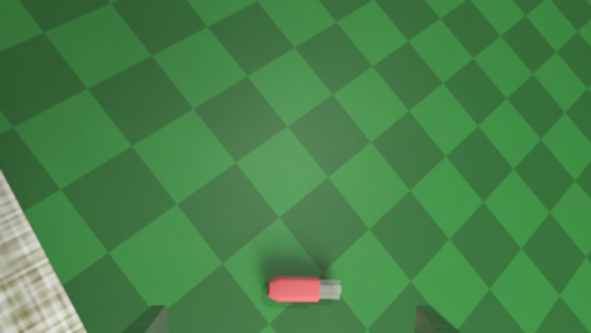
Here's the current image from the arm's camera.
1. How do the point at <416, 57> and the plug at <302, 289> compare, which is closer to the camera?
plug at <302, 289>
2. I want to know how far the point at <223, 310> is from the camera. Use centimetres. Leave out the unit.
23.6
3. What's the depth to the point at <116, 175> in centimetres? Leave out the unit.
24.0
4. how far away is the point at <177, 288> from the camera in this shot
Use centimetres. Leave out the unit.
23.2
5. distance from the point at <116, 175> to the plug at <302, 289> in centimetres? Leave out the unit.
13.5
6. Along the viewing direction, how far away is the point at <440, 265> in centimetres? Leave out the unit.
28.6
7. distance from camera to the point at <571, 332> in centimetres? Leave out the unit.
30.2
